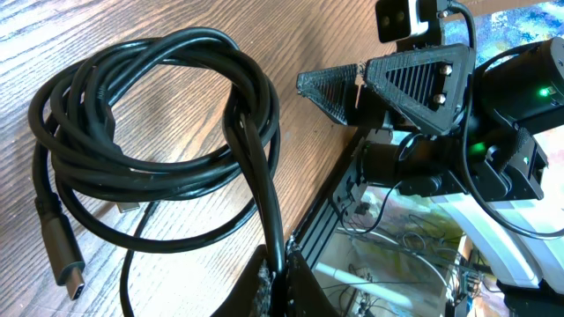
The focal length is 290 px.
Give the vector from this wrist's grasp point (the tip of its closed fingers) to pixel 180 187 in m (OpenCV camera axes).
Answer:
(-0.041, -0.022, 0.023)

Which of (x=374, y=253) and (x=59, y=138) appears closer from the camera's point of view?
(x=59, y=138)

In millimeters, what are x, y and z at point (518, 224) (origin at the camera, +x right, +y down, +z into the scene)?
(283, 80, 340)

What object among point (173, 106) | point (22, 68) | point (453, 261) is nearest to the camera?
point (22, 68)

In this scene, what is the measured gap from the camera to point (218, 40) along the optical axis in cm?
14.7

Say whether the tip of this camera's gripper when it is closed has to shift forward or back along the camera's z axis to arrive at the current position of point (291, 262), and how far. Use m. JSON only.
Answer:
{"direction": "back", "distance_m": 0.017}

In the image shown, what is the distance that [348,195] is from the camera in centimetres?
42.9

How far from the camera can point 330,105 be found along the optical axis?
11.88 inches

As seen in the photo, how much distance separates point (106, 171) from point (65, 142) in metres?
0.026

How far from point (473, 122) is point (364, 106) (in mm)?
110

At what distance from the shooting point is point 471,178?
30.6 cm

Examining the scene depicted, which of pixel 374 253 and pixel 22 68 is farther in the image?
pixel 374 253

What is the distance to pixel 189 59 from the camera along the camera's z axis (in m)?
0.146

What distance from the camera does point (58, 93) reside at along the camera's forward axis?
0.415 ft

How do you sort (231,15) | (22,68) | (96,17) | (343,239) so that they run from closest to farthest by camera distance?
1. (22,68)
2. (96,17)
3. (231,15)
4. (343,239)

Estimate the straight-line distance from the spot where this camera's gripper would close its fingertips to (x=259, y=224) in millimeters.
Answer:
256

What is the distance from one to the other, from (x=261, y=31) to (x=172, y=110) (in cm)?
13.9

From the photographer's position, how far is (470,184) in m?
0.305

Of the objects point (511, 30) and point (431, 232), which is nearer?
point (511, 30)

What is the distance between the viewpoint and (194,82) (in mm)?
267

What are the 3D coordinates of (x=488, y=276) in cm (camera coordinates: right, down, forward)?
(90.4, 52.0, 124.7)

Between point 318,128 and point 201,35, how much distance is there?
28.3cm

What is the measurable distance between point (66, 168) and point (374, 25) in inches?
20.05

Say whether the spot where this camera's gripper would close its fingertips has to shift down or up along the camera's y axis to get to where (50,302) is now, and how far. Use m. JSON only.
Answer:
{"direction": "down", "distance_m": 0.070}

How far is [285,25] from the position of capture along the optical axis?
1.125 ft

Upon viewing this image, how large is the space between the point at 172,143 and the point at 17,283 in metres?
0.143

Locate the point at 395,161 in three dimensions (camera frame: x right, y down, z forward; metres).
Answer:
(0.155, 0.004, 0.394)
